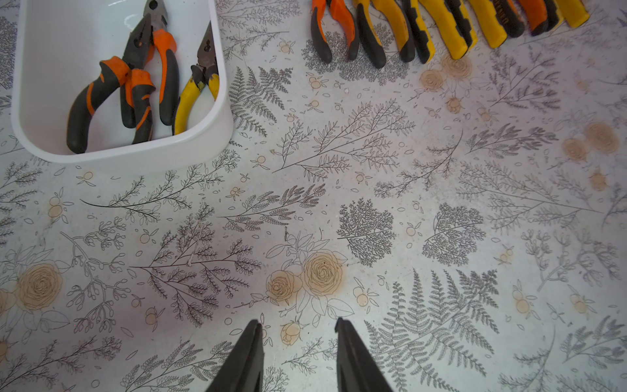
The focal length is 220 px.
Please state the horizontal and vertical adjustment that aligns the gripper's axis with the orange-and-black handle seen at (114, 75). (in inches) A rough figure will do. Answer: Shift 7 in left and 4 in up.
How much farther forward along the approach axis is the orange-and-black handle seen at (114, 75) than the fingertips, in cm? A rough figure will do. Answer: Approx. 17 cm.
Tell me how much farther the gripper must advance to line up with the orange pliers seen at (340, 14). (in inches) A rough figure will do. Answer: Still 10 in.
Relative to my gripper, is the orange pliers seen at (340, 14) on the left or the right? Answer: Pretty sure it's right.
